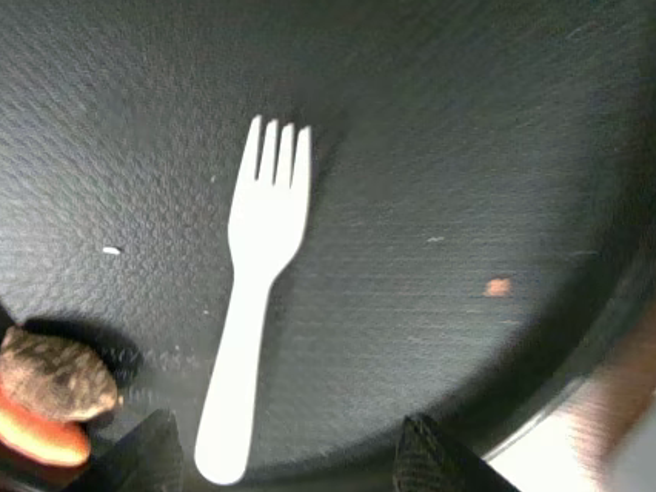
The gap from the gripper tips to the fork at 268,214 is around 10.3cm.
